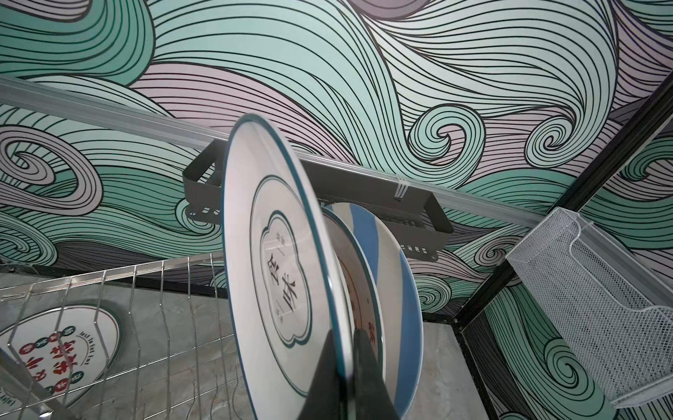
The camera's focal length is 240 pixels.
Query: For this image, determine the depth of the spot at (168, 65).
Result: Around 35.6 centimeters
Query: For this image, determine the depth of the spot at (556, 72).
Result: Around 39.0 centimeters
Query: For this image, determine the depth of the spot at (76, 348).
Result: Around 43.6 centimeters
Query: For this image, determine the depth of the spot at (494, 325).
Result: Around 65.8 centimeters
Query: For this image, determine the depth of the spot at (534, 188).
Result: Around 51.6 centimeters
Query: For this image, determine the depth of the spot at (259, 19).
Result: Around 33.3 centimeters
